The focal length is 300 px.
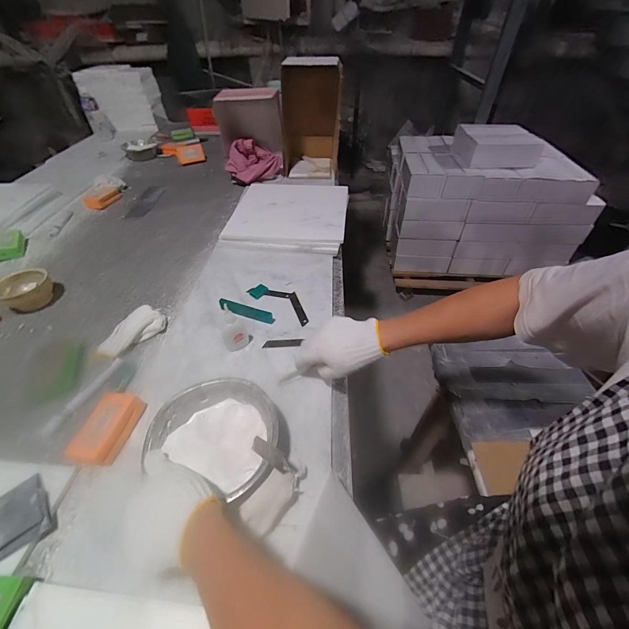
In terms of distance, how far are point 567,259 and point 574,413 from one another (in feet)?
5.91

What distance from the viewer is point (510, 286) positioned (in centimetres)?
38.9

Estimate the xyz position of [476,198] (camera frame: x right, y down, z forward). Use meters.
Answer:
(0.783, -0.561, 1.471)

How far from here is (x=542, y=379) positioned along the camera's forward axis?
0.65m

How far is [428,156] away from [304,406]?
5.337ft

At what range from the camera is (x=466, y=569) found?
346 millimetres

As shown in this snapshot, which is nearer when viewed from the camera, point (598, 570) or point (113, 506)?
point (598, 570)

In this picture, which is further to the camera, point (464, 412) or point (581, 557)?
point (464, 412)

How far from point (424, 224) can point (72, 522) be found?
1659 millimetres

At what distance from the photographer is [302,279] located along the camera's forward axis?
0.68m

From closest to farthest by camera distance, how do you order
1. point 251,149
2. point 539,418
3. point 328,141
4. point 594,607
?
point 594,607, point 539,418, point 251,149, point 328,141

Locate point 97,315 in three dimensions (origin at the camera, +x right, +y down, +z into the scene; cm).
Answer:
(-44.3, 0.2, 62.0)

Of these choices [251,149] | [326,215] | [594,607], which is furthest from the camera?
[251,149]

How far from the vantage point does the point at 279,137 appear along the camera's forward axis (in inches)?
42.98

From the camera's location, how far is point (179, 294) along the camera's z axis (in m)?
0.66

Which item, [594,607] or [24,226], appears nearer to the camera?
[594,607]

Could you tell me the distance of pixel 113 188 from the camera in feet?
3.20

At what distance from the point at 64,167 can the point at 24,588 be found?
127.4 cm

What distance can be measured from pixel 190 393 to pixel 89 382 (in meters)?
0.20

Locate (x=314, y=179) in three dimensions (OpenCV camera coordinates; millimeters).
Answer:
(1, -469, 1053)

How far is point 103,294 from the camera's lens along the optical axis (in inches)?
26.40

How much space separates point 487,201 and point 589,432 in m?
1.55

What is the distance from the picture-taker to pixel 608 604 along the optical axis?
0.15 meters
